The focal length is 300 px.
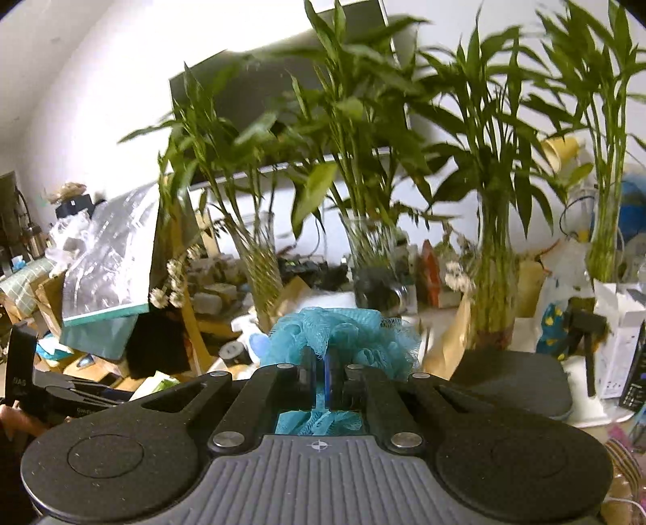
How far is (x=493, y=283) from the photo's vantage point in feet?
1.56

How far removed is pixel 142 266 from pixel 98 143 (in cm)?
146.0

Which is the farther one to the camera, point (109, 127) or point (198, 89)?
point (109, 127)

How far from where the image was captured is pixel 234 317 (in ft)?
3.39

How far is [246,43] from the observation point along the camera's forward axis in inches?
35.01

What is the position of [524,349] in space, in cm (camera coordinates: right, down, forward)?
(40.9, 13.7, 49.3)

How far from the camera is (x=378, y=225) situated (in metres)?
0.47

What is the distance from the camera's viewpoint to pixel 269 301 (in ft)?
2.22

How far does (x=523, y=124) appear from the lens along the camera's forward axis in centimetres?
39.5

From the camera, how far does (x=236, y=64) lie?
339 mm

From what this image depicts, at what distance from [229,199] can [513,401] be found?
0.60 m

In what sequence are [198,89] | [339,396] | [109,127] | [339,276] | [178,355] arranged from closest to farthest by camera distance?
[339,396], [198,89], [178,355], [339,276], [109,127]

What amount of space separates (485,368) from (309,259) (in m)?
0.85

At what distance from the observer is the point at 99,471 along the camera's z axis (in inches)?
1.49

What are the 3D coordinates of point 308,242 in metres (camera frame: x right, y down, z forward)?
(-0.043, -0.151, 1.212)

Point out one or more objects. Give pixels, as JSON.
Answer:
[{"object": "blue mesh sponge", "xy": [343, 331]}]

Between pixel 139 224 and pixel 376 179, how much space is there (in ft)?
2.25

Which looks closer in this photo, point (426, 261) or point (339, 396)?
point (339, 396)
